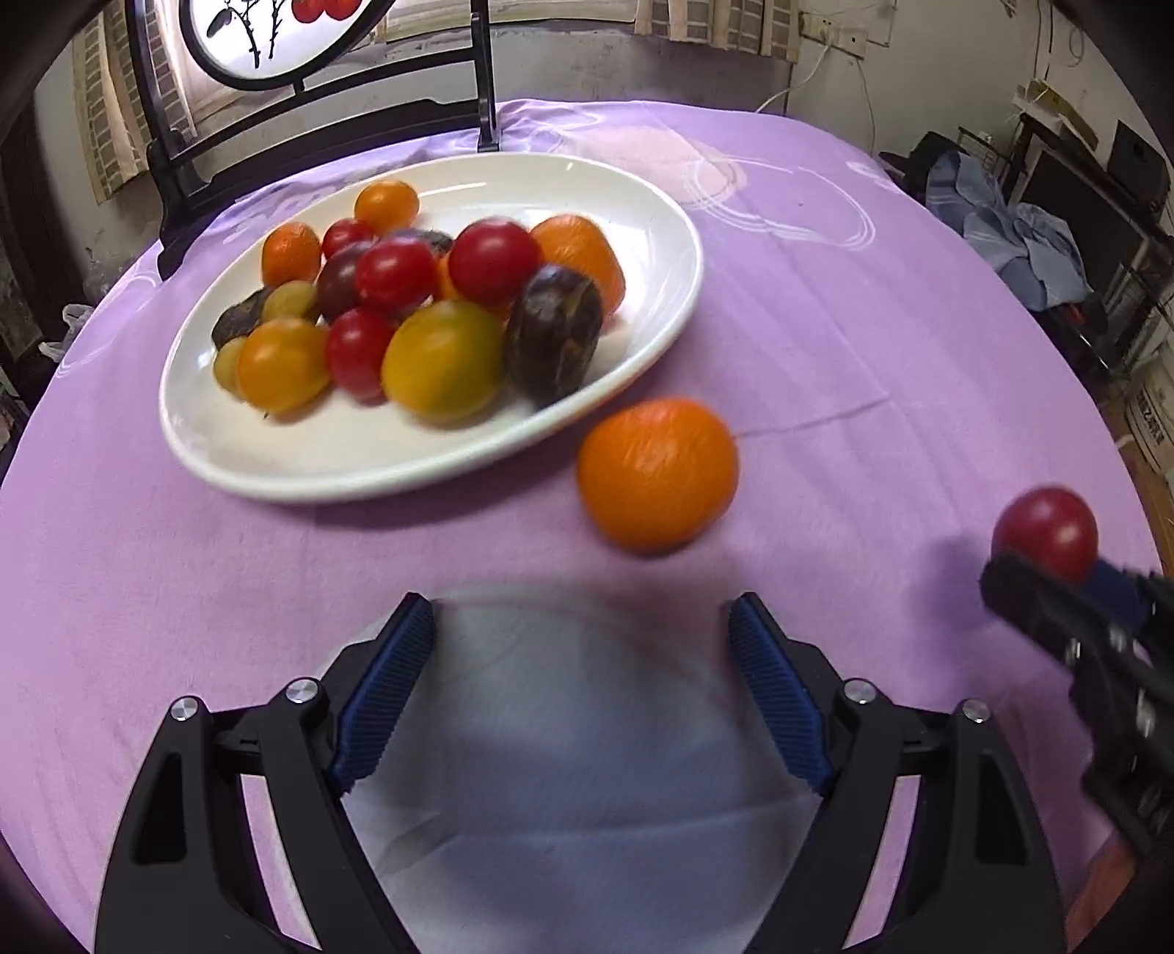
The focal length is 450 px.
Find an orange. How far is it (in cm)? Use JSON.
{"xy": [658, 468], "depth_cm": 10.9}
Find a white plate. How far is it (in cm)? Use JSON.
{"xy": [344, 452], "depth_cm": 14.2}
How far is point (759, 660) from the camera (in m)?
0.095
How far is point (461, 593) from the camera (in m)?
0.125
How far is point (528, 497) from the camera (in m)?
0.141
